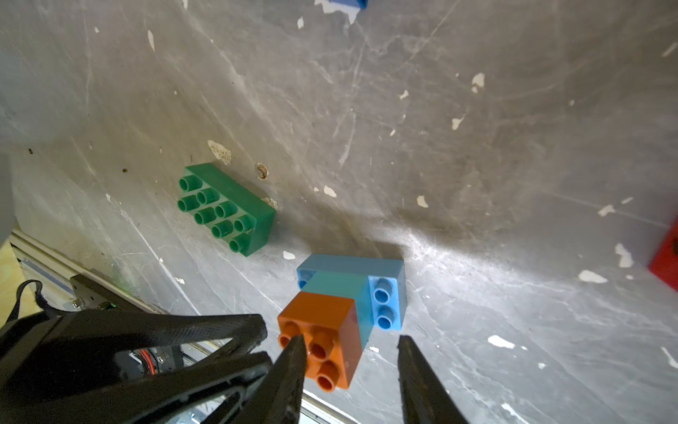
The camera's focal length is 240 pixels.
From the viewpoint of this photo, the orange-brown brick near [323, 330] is 4.0 inches away.
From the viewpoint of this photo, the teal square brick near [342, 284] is 5.0 inches away.
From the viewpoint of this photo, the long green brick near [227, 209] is 6.2 inches away.
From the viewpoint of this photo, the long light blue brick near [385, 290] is 4.9 inches away.
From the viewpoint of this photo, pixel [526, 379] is 5.4 inches away.
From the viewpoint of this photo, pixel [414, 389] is 2.8 inches away.
